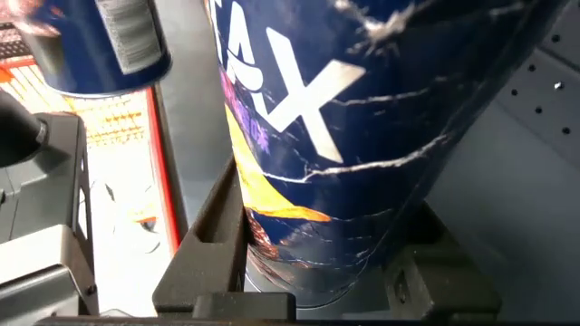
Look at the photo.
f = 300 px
| farther item, the surface at (42, 290) vs the surface at (68, 149) | the surface at (68, 149) |
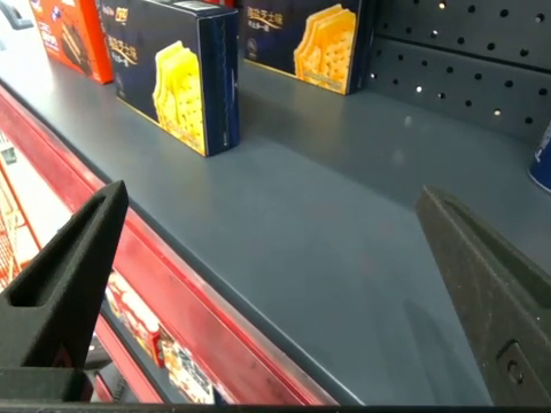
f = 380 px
| farther item, the surface at (138, 177) vs the surface at (517, 383) | the surface at (138, 177) |
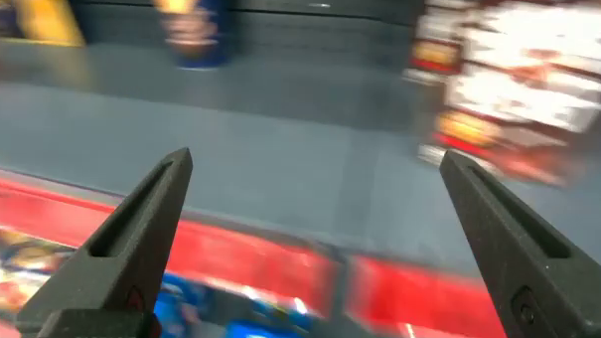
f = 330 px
| farther item, the surface at (188, 272) vs the surface at (500, 215) | the surface at (188, 272) |
